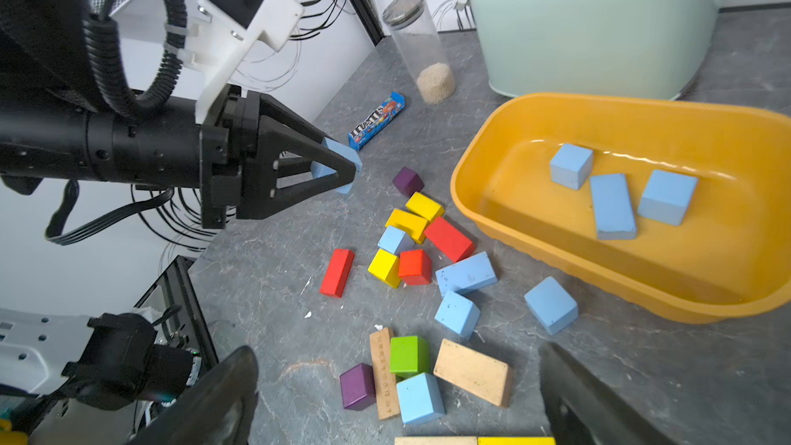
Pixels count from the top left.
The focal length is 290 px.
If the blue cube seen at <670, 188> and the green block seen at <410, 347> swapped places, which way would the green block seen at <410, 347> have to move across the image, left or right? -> Right
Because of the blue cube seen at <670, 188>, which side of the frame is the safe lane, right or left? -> Left
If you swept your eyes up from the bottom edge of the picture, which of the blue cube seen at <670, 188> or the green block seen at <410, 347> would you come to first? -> The green block
